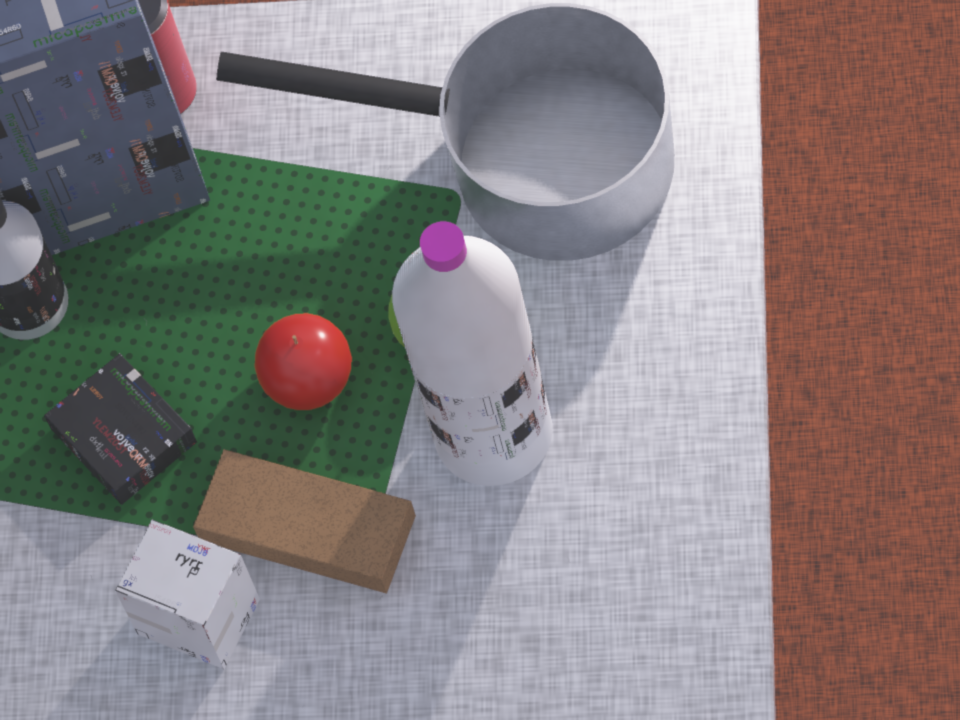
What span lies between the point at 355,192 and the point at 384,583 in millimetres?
329

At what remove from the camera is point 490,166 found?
124.28 inches

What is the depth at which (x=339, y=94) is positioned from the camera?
10.120 feet

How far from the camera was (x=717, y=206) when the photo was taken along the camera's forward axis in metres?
3.125

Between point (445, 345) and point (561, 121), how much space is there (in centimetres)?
38.0

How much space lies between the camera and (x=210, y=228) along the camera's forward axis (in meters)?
3.164

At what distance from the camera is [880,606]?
392.3cm

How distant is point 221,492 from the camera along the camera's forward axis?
3.037 metres

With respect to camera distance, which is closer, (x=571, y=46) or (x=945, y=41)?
(x=571, y=46)

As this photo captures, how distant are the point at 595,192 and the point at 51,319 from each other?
41.9 cm

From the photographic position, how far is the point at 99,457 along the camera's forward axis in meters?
3.063

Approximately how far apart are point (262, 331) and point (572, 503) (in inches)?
10.86

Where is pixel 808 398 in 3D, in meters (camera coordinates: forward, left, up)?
(4.021, -0.317, -0.037)

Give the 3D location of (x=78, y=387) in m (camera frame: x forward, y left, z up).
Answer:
(3.089, 0.297, -0.020)

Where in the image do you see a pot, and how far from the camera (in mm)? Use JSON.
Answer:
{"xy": [531, 125], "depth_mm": 3168}

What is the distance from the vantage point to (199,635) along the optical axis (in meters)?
2.960

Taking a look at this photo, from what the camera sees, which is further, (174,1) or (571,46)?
(174,1)
